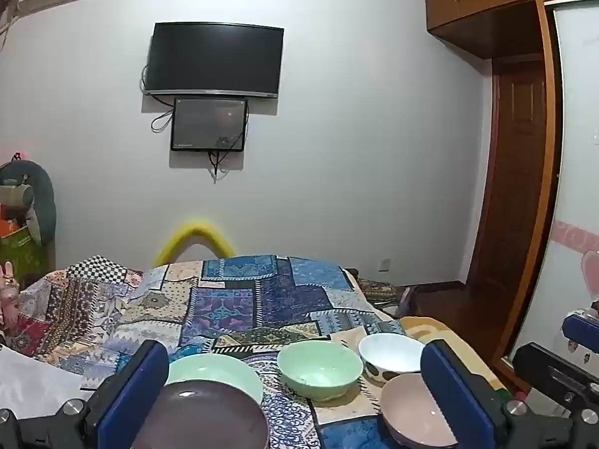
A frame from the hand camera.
Does the width of the green bowl at pixel (321, 370) exceed 0.095 m? Reply YES or NO.
YES.
